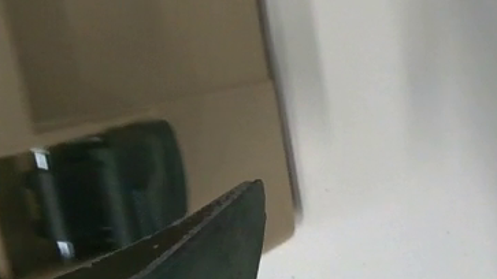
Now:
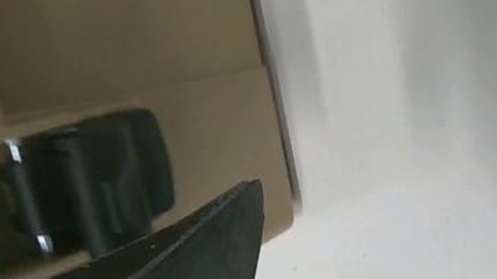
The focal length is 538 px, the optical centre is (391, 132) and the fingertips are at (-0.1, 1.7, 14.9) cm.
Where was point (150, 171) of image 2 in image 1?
[168, 181]
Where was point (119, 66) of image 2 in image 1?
[138, 78]
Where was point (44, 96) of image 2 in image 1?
[67, 106]
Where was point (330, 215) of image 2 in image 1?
[331, 225]
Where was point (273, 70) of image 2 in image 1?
[278, 83]
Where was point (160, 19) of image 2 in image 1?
[176, 33]
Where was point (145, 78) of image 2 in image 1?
[162, 90]
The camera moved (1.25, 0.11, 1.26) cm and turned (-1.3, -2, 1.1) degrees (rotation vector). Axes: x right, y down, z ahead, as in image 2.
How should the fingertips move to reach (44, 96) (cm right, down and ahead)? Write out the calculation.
Same point in image 1: (67, 106)
Lens distortion: small
With the camera's turn undone = (67, 106) rotated by (1.3, 2, -1.1) degrees = (91, 100)
Disparity in x = 91 - 44 = 47 px
Pixels from centre = 91 - 391 = -300 px
Depth = (focal length × move right - pixels from centre × move ahead) / disparity = (538 × 1.25 - (-300) × 1.26) / 47 = (672.5 - (-378)) / 47 = 1050.5 / 47 = 22.4 cm
Right of the camera ≈ -14.7 cm
Down from the camera ≈ -1.5 cm
From the fingertips = (right, down, depth) - fingertips = (-14.7, -1.5, 22.4) - (-0.1, 1.7, 14.9) = (-14.6, -3.2, 7.5) cm
Between the fingers? no
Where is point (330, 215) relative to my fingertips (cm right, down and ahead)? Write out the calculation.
Same point in image 1: (331, 225)
Lens distortion: small
With the camera's turn undone = (331, 225) rotated by (1.3, 2, -1.1) degrees = (352, 213)
Disparity in x = 352 - 330 = 22 px
Pixels from centre = 352 - 391 = -39 px
Depth = (focal length × move right - pixels from centre × move ahead) / disparity = (538 × 1.25 - (-39) × 1.26) / 22 = (672.5 - (-49.14)) / 22 = 721.64 / 22 = 32.8 cm
Right of the camera = (x - centre x) × depth / focal length = (330 - 391) × 32.8 / 538 = -3.7 cm
Down from the camera = (y - centre y) × depth / focal length = (215 - 132) × 32.8 / 538 = 5.1 cm
From the fingertips = (right, down, depth) - fingertips = (-3.7, 5.1, 32.8) - (-0.1, 1.7, 14.9) = (-3.6, 3.4, 17.9) cm
Between the fingers? no
